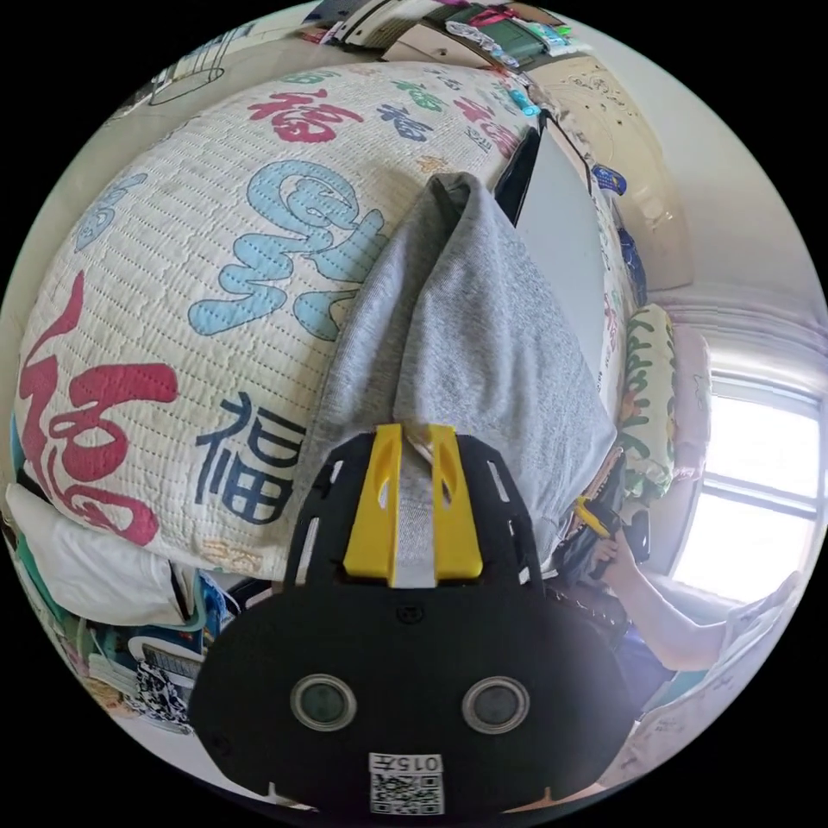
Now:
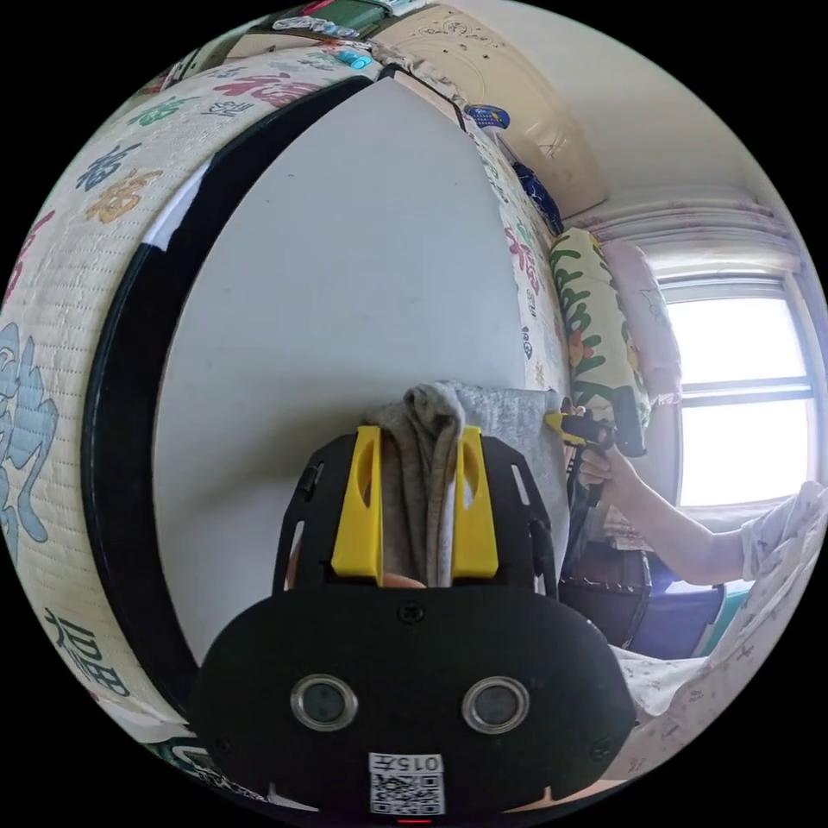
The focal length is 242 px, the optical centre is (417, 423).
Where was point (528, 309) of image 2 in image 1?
[604, 360]
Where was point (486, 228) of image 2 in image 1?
[595, 292]
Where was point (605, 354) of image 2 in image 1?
[650, 417]
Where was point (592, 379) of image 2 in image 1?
[633, 433]
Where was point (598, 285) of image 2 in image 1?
[660, 359]
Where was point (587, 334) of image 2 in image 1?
[640, 396]
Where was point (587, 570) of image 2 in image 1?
[580, 598]
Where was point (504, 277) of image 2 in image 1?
[598, 331]
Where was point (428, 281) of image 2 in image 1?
[568, 320]
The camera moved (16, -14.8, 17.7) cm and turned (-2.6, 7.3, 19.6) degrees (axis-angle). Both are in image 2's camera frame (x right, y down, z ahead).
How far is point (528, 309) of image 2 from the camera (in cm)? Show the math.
In image 1: (604, 360)
Lens distortion: too large to triangulate
Depth ≈ 59.9 cm
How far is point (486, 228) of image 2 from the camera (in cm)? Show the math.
In image 1: (595, 292)
Lens distortion: too large to triangulate
Depth ≈ 45.0 cm
